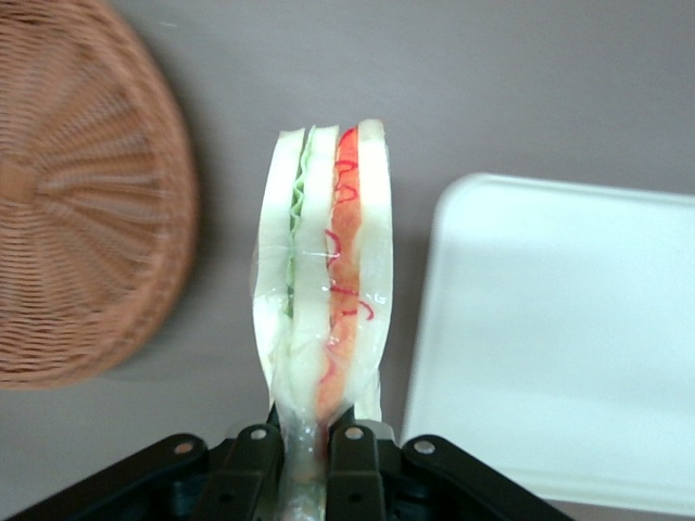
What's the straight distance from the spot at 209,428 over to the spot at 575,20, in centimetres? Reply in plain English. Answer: Going straight from the spot at 209,428 to the spot at 575,20 covers 42.3cm.
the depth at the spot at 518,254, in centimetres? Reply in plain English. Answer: The spot at 518,254 is at a depth of 32.2cm.
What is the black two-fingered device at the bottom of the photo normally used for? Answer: It is used for gripping and holding objects.
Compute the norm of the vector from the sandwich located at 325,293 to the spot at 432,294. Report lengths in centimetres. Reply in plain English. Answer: From the sandwich located at 325,293 to the spot at 432,294 it is 20.8cm.
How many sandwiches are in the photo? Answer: One
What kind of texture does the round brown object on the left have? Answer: Woven wicker
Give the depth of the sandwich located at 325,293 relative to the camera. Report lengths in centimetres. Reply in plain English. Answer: Looking through the camera, the sandwich located at 325,293 is about 13.7cm away.
